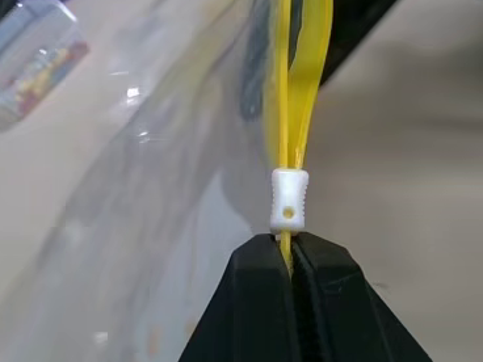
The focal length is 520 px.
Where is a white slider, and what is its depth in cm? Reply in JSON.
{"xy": [290, 182], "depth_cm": 9.8}
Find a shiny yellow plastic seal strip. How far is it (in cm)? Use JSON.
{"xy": [293, 87], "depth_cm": 11.2}
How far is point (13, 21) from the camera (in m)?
0.466
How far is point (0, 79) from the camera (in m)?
0.475
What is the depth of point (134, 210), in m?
0.234
